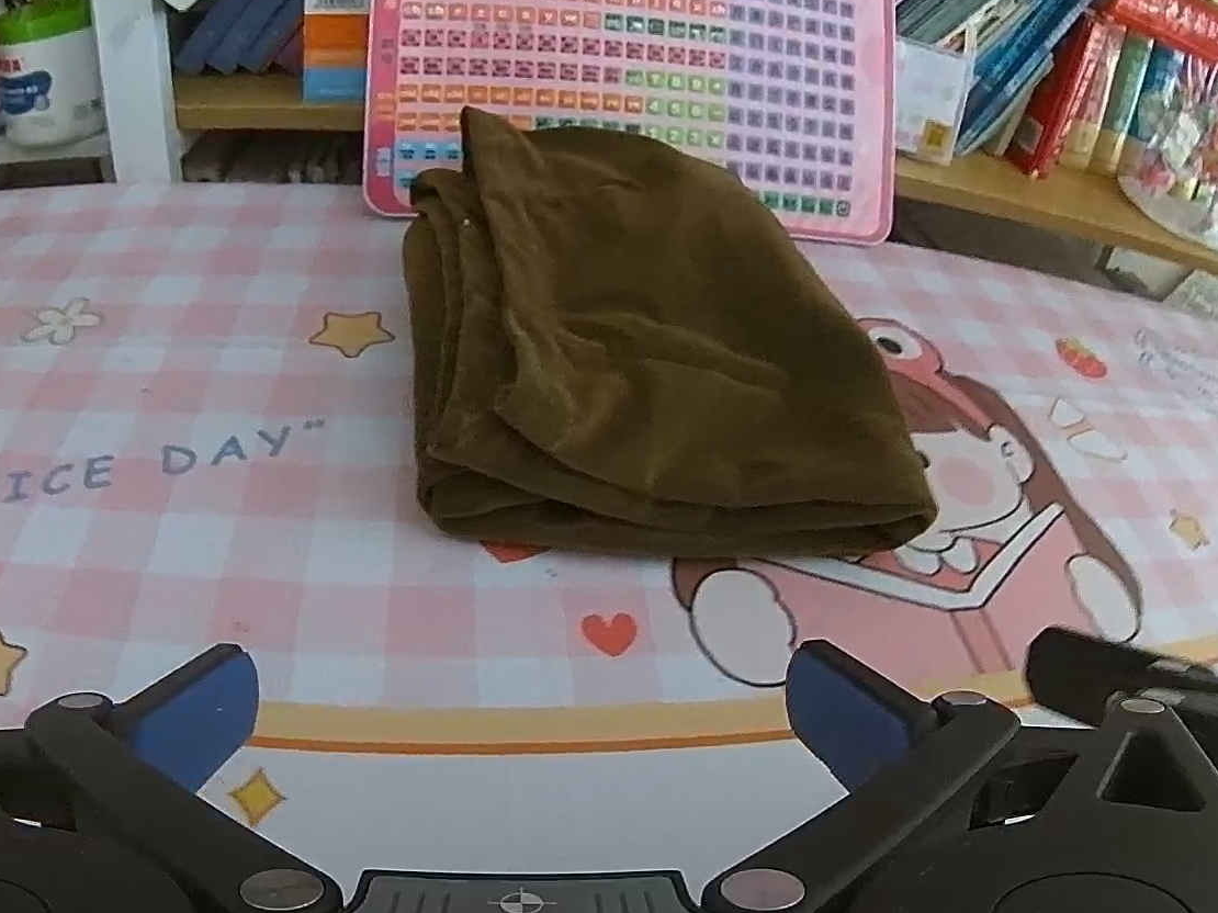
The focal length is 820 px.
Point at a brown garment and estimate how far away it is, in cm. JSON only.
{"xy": [634, 371], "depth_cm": 26.3}
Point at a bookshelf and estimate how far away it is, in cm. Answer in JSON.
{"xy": [1073, 202], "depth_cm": 50.0}
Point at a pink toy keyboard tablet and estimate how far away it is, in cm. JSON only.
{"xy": [714, 19], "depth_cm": 40.5}
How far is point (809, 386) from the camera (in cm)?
27.1
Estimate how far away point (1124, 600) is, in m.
0.257
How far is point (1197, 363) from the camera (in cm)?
42.0
